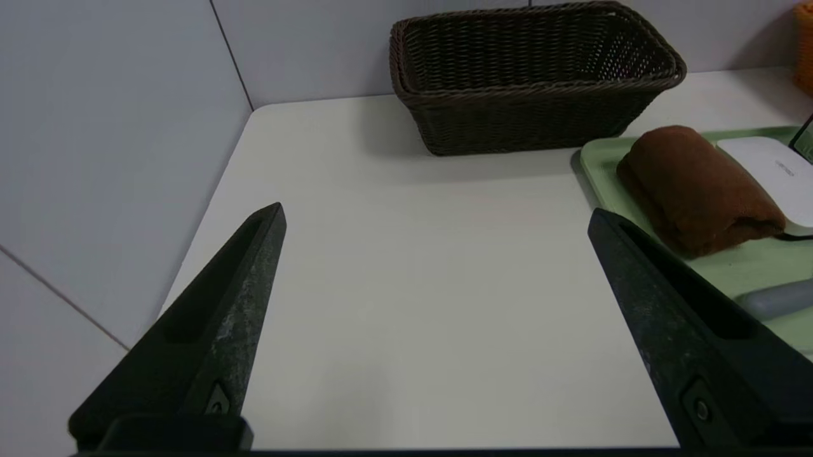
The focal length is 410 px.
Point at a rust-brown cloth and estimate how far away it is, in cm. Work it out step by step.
Pixel: (709, 210)
Opposite edges: (644, 134), (738, 244)
Size in the image = √((738 − 644)² + (244 − 134)²) = 145 px
True size ≈ 12.8 cm
Depth = focal length × true size ÷ size in the image = 410 × 12.8 ÷ 145 = 36.2 cm
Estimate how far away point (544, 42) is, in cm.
53.8
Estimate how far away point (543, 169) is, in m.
0.463
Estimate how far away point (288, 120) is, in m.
0.580
